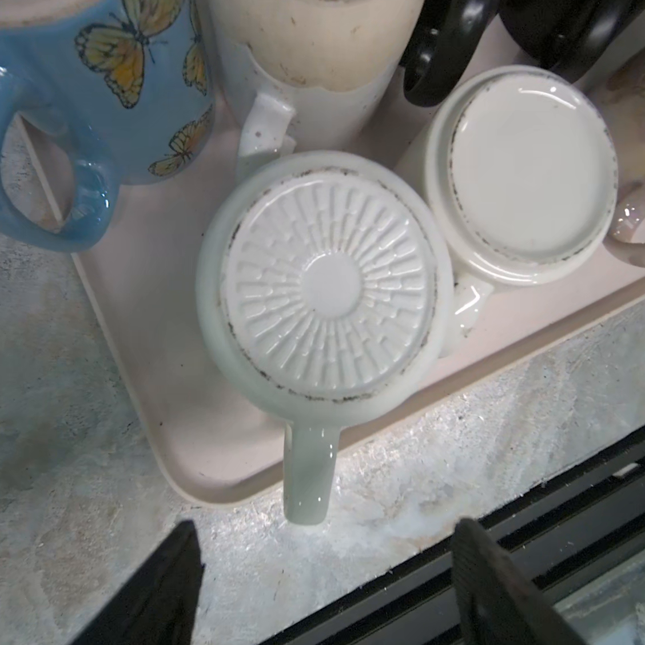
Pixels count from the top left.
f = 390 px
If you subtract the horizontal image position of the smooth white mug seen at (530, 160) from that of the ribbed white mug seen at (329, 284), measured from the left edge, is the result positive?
no

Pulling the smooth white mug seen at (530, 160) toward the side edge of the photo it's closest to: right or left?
right

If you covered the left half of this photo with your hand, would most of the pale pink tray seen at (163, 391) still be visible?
no

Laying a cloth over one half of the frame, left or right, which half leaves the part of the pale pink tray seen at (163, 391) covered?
left

